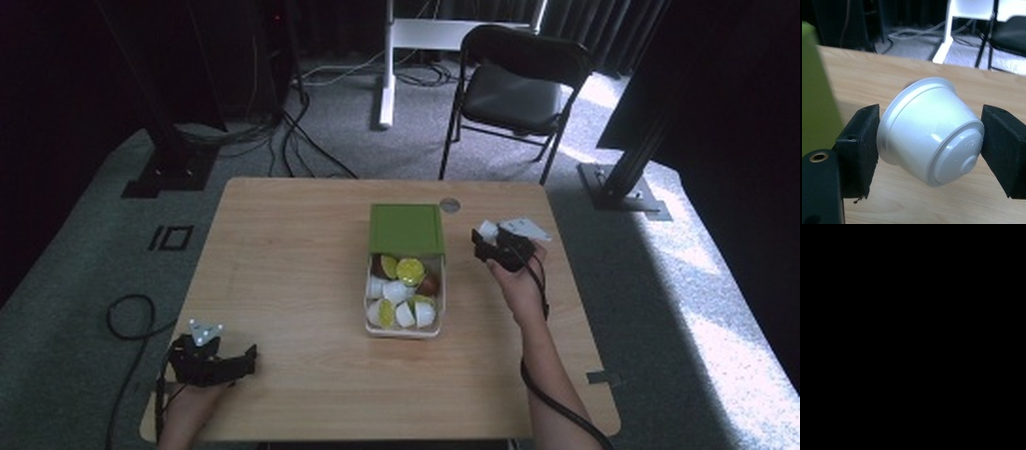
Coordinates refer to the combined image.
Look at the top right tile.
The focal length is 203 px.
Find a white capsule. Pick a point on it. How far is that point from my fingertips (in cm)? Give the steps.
Where the fingertips would meet: pixel (925, 127), depth ≈ 11.2 cm
White capsule: pixel (932, 137), depth ≈ 8.2 cm
Ahead = object depth - fingertip depth = 8.2 - 11.2 = -3.0 cm
Right of the fingertips ≈ 0.0 cm
Down from the fingertips ≈ 0.2 cm
Distance = sqrt(ahead^2 + right^2 + down^2) = sqrt((-3.0)^2 + 0.0^2 + 0.2^2) = 3.0 cm
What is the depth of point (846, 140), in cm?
7.0
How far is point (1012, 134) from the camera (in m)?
0.075
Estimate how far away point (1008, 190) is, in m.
0.078
